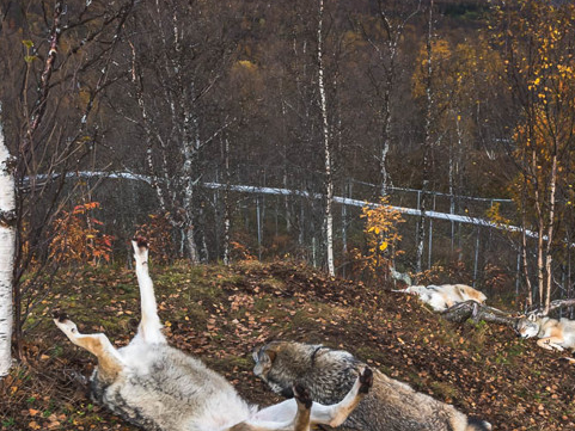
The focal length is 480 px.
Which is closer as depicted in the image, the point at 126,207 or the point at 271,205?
the point at 126,207

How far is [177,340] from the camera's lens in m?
6.45

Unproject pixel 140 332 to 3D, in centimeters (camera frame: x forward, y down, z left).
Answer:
(481, 121, 153)

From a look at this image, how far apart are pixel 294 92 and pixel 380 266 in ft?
43.4

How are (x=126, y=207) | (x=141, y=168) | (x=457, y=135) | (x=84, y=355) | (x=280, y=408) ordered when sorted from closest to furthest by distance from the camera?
(x=280, y=408) < (x=84, y=355) < (x=141, y=168) < (x=126, y=207) < (x=457, y=135)

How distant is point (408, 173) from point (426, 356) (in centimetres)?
3508

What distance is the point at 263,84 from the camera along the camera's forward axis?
37148 millimetres

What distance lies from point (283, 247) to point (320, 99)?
18.0m

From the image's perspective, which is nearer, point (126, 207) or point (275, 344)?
point (275, 344)

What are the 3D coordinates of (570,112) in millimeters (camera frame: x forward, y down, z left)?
(14525, -2855, -7854)

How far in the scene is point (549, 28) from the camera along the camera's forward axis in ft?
46.7

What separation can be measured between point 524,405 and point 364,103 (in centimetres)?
2732

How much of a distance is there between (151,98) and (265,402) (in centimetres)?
1422

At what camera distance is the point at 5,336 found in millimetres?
4208

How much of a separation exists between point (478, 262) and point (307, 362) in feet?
89.9

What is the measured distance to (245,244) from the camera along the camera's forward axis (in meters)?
32.2

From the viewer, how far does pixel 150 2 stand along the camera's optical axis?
15.5m

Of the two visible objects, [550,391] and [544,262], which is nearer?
[550,391]

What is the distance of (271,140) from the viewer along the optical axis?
33952mm

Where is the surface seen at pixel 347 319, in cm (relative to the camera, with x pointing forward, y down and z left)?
(800, 172, -95)

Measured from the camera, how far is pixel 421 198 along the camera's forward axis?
22614 mm

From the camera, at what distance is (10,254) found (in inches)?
158

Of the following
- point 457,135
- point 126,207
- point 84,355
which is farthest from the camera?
point 457,135
